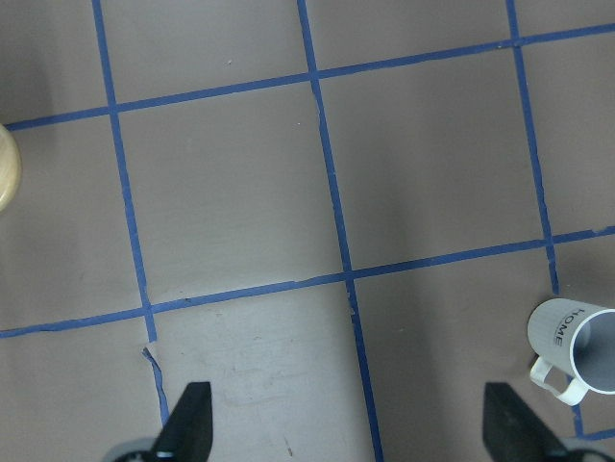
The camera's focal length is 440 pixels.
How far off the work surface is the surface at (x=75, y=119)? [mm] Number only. 0
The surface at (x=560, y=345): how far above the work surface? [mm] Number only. 78
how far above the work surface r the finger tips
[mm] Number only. 366
